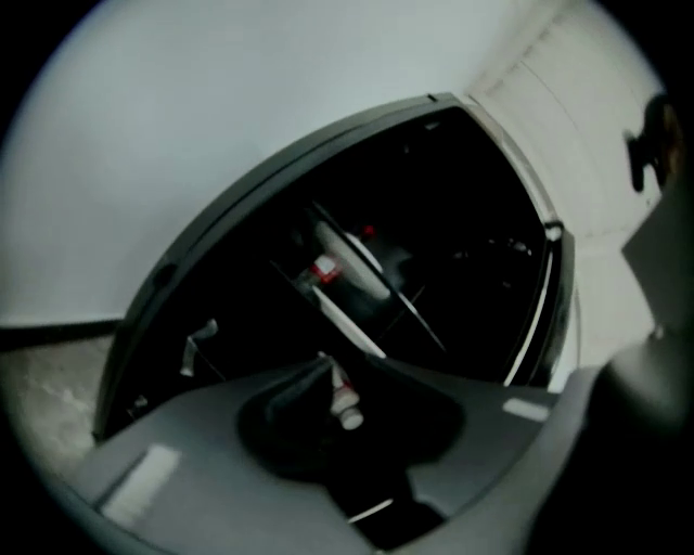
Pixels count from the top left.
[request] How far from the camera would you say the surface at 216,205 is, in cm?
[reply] The surface at 216,205 sits about 9.8 cm away.
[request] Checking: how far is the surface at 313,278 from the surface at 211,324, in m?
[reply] About 0.221 m.
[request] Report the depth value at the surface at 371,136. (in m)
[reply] 0.128 m from the camera.
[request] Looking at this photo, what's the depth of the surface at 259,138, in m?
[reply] Somewhere near 0.309 m.
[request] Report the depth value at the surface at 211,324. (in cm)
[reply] The surface at 211,324 sits about 18.2 cm away.
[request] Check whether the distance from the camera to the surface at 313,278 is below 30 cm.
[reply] No.
